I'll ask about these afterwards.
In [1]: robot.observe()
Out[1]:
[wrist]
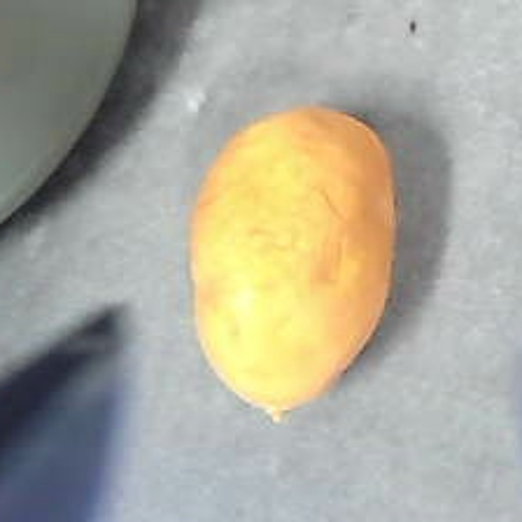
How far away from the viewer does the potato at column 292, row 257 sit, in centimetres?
30.1

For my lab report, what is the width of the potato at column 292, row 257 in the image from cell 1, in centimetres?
6.3

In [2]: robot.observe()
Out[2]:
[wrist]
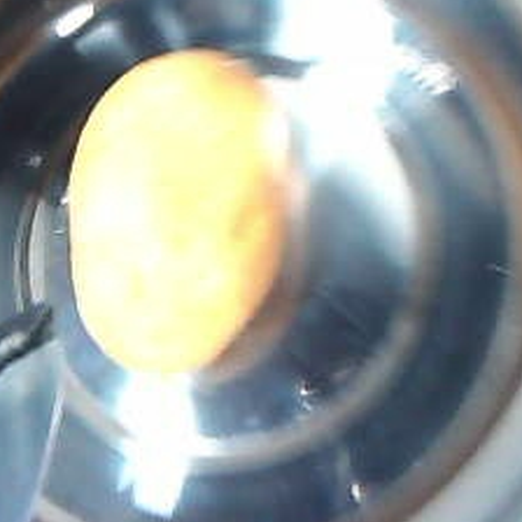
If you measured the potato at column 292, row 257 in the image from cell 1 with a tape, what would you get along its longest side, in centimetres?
9.0

